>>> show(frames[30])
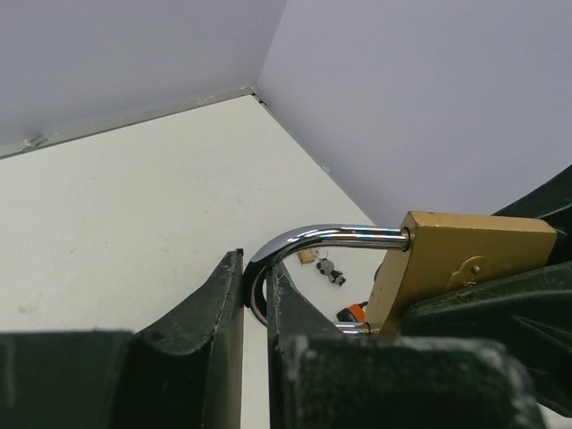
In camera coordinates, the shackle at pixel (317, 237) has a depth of 0.127 m.
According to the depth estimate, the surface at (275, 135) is 0.890 m from the camera.
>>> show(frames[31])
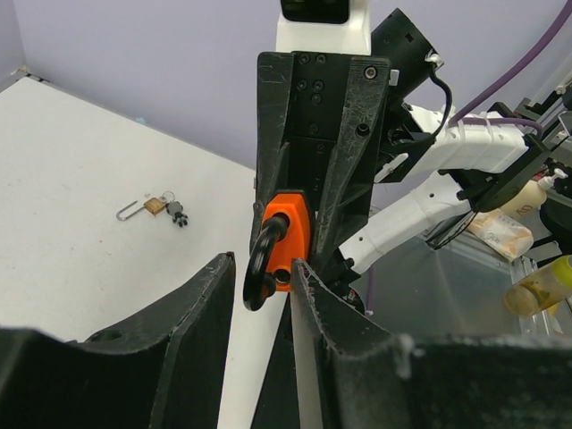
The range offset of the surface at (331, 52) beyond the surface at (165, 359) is 0.176 m.
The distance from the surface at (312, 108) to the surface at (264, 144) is 0.041 m.
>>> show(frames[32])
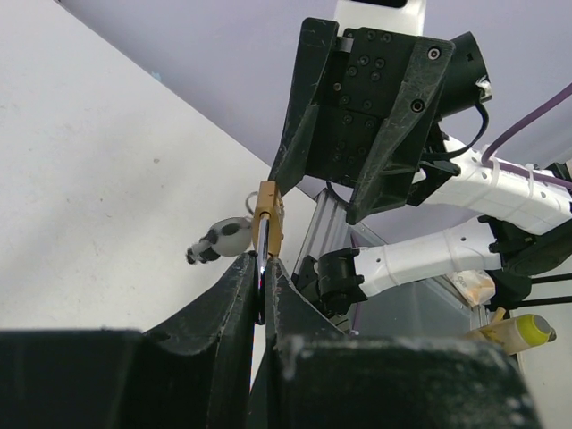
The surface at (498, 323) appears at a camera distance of 0.908 m.
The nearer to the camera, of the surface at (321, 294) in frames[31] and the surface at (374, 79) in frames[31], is the surface at (321, 294) in frames[31].
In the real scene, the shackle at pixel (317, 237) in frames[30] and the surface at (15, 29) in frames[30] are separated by 0.603 m, point to point.
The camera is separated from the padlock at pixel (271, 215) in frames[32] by 0.164 m.
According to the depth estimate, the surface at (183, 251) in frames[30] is 0.633 m from the camera.
